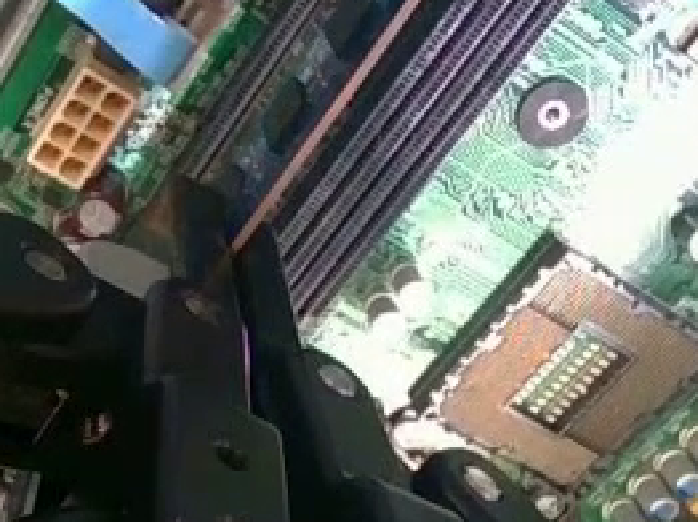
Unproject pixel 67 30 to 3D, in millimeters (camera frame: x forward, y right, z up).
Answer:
(163, -44, 37)

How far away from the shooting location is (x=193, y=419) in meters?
0.09

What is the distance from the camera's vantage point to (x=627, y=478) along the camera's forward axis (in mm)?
225

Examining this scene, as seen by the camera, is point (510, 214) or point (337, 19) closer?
point (337, 19)

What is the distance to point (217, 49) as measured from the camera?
0.17m

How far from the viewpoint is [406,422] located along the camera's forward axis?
0.21 m

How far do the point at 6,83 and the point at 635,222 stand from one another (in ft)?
0.37

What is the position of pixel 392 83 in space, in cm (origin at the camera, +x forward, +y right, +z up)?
(17.1, 0.6, 2.8)

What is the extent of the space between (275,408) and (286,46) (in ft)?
0.23

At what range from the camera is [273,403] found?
4.66 inches

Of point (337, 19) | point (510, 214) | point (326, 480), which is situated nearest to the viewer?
point (326, 480)

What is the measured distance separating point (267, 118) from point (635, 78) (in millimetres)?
62

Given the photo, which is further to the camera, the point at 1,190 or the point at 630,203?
the point at 630,203

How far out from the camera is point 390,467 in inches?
4.44

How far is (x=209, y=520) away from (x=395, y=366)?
0.407ft

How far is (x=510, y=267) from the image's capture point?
0.649ft

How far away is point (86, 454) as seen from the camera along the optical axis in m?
0.10

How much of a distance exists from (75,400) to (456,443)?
0.12 meters

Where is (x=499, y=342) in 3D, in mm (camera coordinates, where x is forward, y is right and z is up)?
(203, 27, -15)

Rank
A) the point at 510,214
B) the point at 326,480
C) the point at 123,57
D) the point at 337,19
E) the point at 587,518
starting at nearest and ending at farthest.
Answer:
the point at 326,480 < the point at 123,57 < the point at 337,19 < the point at 510,214 < the point at 587,518

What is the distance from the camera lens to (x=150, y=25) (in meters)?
0.14
